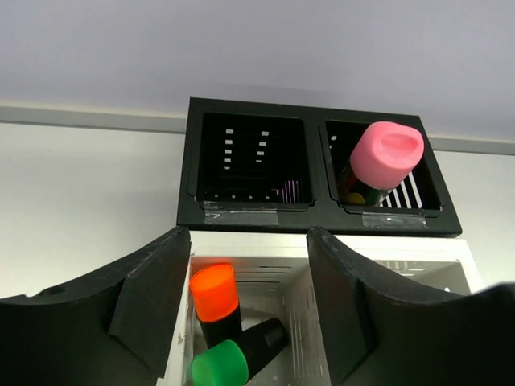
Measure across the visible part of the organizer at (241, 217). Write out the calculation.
Actual size ≈ 18.6 cm
Edges: (183, 163), (442, 181)
Size in the image = √((442 − 183)² + (181 − 163)²) = 260 px
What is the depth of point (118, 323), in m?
0.08
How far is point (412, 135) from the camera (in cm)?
21.2
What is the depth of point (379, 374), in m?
0.07
